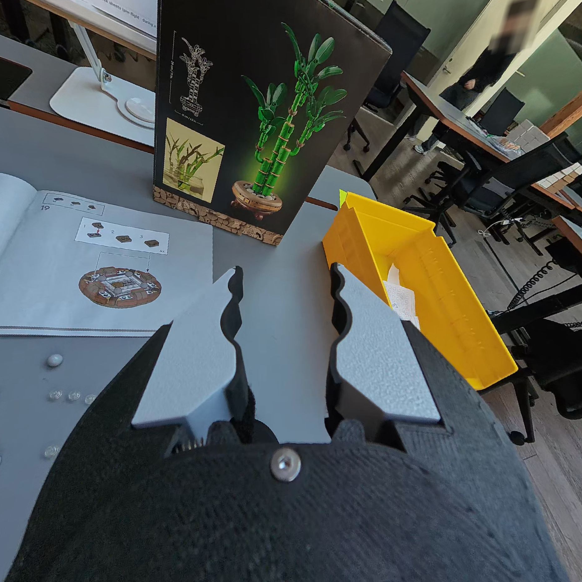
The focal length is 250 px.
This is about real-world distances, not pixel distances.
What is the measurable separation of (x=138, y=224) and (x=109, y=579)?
1.163 ft

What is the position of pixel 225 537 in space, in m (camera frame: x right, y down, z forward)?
(-0.011, 0.040, 0.042)

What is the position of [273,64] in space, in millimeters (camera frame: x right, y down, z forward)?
(-16, -208, 228)

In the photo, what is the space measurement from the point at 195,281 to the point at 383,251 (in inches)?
14.97

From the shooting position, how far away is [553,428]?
169.5 cm

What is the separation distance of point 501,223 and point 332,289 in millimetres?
4219

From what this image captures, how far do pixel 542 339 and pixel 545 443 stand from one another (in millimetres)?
762

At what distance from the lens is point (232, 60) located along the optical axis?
22.7cm

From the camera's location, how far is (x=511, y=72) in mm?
3728

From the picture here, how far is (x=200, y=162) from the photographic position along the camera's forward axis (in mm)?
304

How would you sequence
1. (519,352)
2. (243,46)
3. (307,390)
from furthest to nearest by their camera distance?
(519,352) → (307,390) → (243,46)

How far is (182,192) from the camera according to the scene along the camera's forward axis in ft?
1.108

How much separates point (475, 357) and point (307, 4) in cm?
46.3

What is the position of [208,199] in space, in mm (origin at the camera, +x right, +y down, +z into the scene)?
(-112, -126, 344)

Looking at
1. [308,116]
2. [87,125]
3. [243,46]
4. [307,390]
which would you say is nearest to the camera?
[243,46]

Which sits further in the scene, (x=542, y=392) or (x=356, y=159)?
(x=356, y=159)

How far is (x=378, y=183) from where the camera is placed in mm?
2631

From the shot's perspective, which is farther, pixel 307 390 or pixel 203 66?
pixel 307 390

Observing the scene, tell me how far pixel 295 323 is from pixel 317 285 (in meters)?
0.087

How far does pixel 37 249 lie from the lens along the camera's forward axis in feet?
0.839

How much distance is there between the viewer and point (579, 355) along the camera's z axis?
117.0cm

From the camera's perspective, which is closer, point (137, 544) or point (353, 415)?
point (137, 544)

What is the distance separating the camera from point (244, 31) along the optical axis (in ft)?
0.696
